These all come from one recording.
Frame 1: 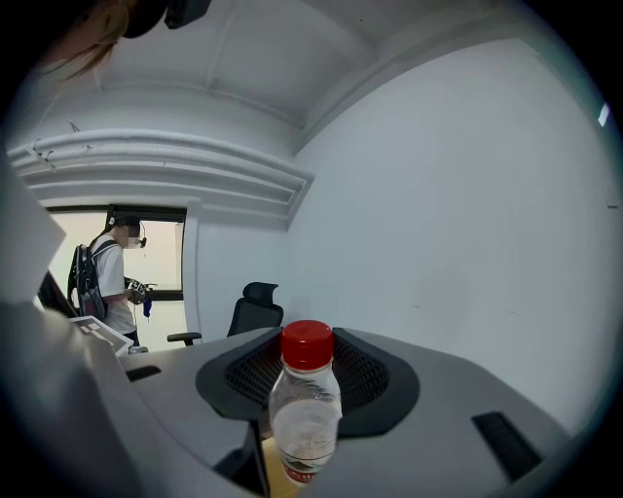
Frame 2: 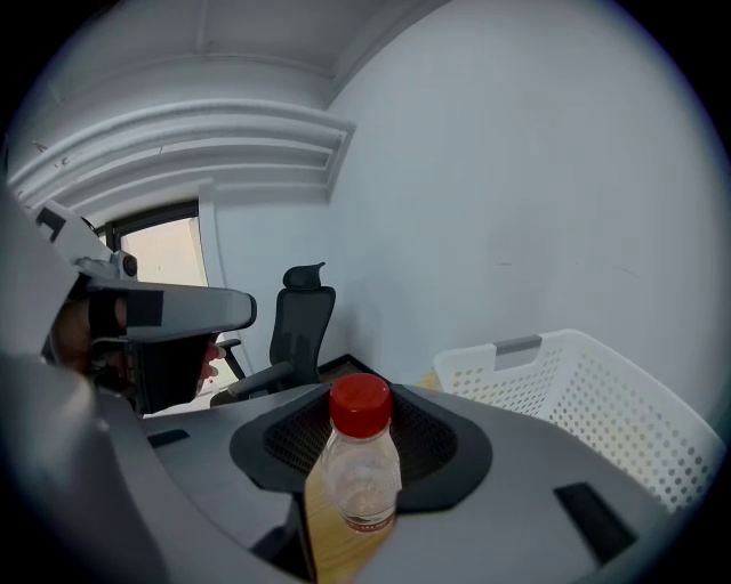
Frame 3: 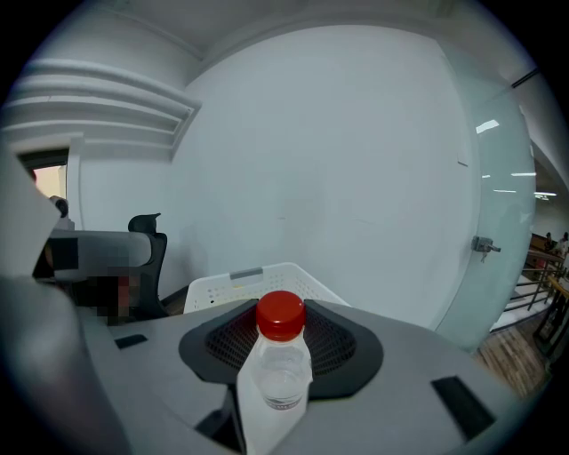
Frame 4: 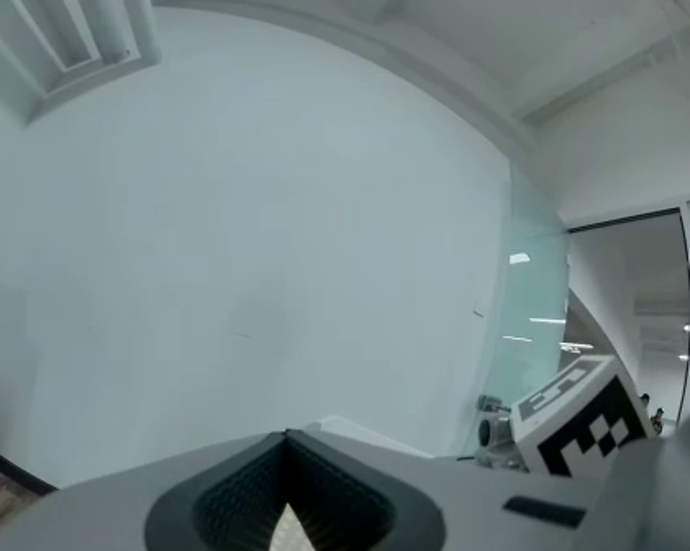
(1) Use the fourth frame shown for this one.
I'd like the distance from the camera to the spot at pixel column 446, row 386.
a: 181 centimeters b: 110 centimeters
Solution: b: 110 centimeters
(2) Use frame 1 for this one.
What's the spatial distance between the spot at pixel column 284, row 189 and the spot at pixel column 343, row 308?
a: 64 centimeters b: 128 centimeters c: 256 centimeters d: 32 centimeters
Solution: b: 128 centimeters
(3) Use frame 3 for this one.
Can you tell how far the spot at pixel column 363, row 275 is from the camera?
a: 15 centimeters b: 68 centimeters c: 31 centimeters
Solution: b: 68 centimeters
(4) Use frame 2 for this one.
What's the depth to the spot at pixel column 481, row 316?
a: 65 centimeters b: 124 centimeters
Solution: a: 65 centimeters
